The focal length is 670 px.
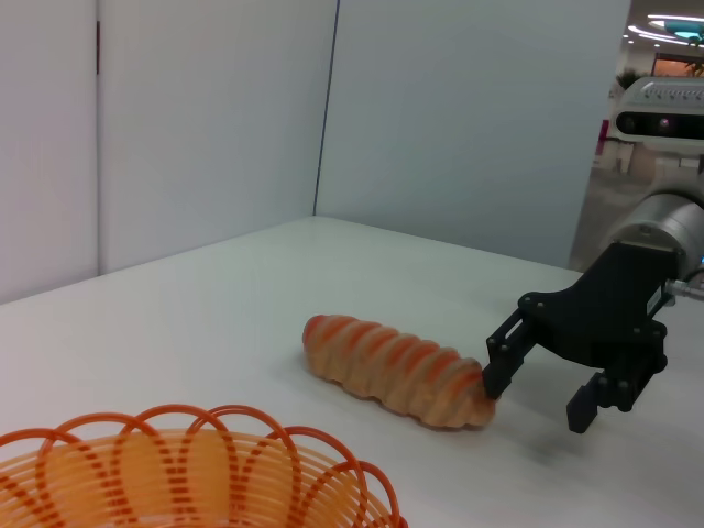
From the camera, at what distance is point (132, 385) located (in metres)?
0.40

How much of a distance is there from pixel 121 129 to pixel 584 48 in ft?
1.60

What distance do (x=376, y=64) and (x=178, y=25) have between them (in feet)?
0.94

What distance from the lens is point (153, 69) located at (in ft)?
1.87

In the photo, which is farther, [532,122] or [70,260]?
[532,122]

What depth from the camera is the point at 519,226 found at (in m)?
0.80

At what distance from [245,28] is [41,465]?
1.656ft

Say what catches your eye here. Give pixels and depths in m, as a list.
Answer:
- table (209, 319): 0.514 m

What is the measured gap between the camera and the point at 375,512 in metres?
0.29

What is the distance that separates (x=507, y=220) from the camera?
31.60 inches

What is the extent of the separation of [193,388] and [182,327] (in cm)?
9.4

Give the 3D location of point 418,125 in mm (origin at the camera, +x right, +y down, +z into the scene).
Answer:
(89, -170, 808)

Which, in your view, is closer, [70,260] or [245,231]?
[70,260]

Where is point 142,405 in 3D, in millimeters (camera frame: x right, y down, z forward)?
(-115, 79, 384)

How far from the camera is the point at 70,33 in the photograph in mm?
493

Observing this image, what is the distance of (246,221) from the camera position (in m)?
0.75

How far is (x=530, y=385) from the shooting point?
0.47 metres

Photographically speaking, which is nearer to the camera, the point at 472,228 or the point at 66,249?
the point at 66,249
